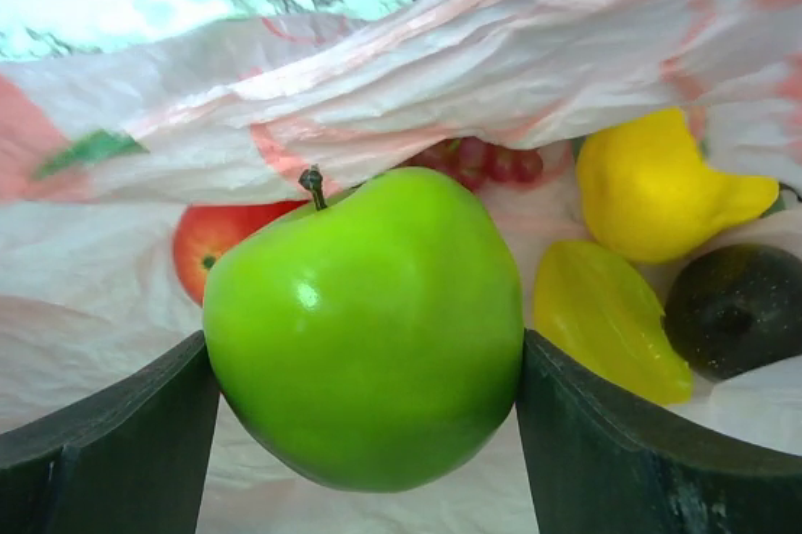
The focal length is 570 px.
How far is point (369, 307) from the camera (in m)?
0.109
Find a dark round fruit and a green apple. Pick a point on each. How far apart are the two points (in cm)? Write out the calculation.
Dark round fruit: at (750, 308), depth ≈ 23.5 cm
Green apple: at (362, 327), depth ≈ 10.9 cm
Gap in the image plane ≈ 15.5 cm
Depth gap = 23.5 − 10.9 = 12.6 cm
Total distance = √(gap in the image plane² + depth gap²) = √(15.5² + 12.6²) = 20.0 cm
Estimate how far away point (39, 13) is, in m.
0.445
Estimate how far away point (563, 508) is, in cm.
10.6
